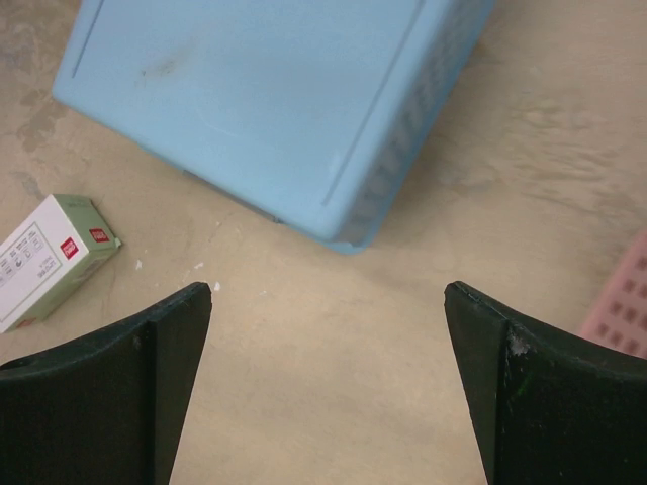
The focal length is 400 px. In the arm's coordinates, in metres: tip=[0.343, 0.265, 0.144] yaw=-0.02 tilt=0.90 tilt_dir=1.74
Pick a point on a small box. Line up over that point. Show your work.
Small box: pixel (64, 241)
Spot straight below the gripper: (373, 268)
Offset right in the image ≈ -0.223 m
Offset up in the image ≈ 0.019 m
Image right, in the arm's axes = (cos(yaw), sin(yaw)) = (cos(-0.02), sin(-0.02)) = (1.000, -0.020)
Image up, in the arm's axes = (-sin(yaw), cos(yaw)) = (0.020, 1.000)
Move = offset right × image right + offset up × image up = -0.223 × (1.000, -0.020) + 0.019 × (0.020, 1.000) = (-0.223, 0.023) m
Target = tip + move = (0.343, 0.265) + (-0.223, 0.023) = (0.120, 0.288) m
Distance to move = √((-0.223)² + 0.023²) = 0.224 m
Lined up already (within 0.02 m)? 0.224 ≥ 0.02, so no
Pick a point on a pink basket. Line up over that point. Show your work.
Pink basket: pixel (617, 322)
Spot straight below the gripper: (373, 268)
Offset right in the image ≈ 0.152 m
Offset up in the image ≈ -0.033 m
Image right, in the arm's axes = (cos(yaw), sin(yaw)) = (cos(-0.02), sin(-0.02)) = (1.000, -0.020)
Image up, in the arm's axes = (-sin(yaw), cos(yaw)) = (0.020, 1.000)
Move = offset right × image right + offset up × image up = 0.152 × (1.000, -0.020) + (-0.033) × (0.020, 1.000) = (0.151, -0.036) m
Target = tip + move = (0.343, 0.265) + (0.151, -0.036) = (0.494, 0.229) m
Distance to move = √(0.151² + (-0.036)²) = 0.155 m
Lined up already (within 0.02 m)? 0.155 ≥ 0.02, so no
